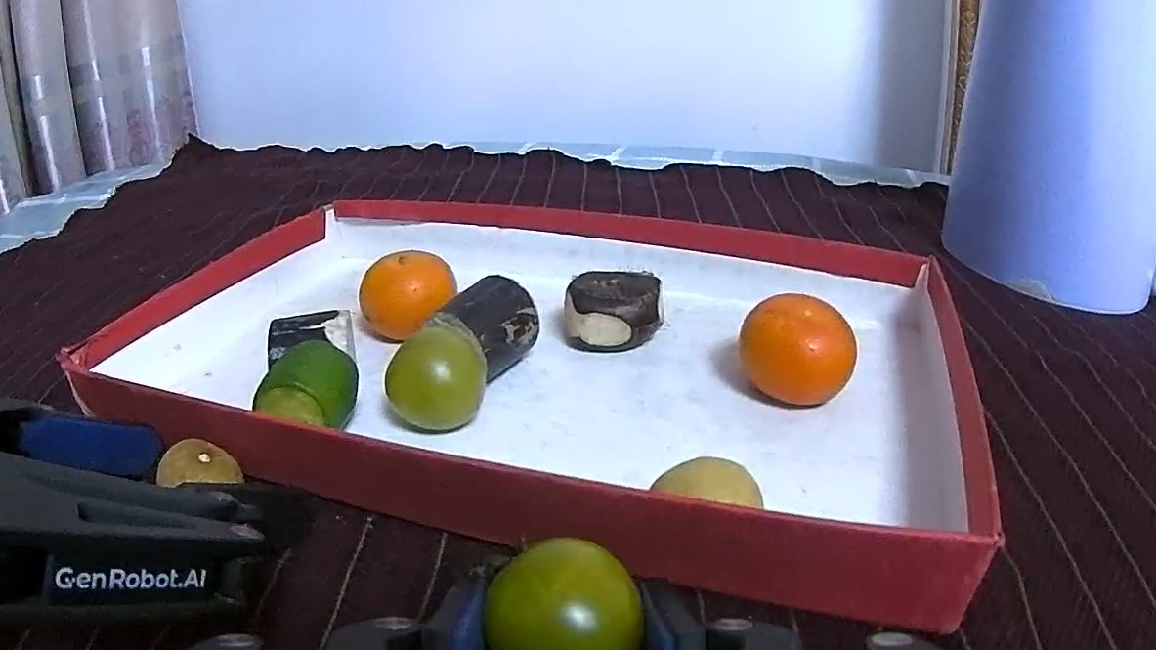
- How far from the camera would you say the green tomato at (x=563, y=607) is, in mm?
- 127 millimetres from the camera.
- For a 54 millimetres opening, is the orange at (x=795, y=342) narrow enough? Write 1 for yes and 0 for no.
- 1
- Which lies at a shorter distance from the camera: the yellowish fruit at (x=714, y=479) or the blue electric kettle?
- The yellowish fruit is closest.
